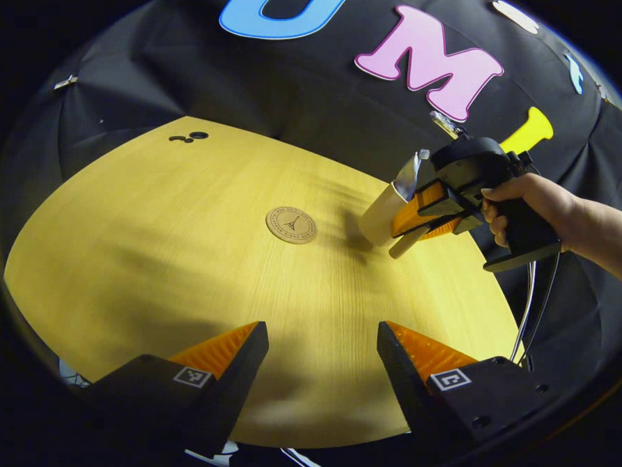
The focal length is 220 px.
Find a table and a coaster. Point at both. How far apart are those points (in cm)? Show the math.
Table: pixel (159, 251), depth ≈ 23.1 cm
Coaster: pixel (292, 224), depth ≈ 38.5 cm
Difference in the image plane ≈ 16.6 cm
Depth difference = 38.5 − 23.1 = 15.4 cm
Straight-line distance = √(difference in the image plane² + depth difference²) = √(16.6² + 15.4²) = 22.6 cm
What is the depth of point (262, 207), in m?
0.387
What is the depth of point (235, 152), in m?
0.480
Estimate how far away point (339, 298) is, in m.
0.309
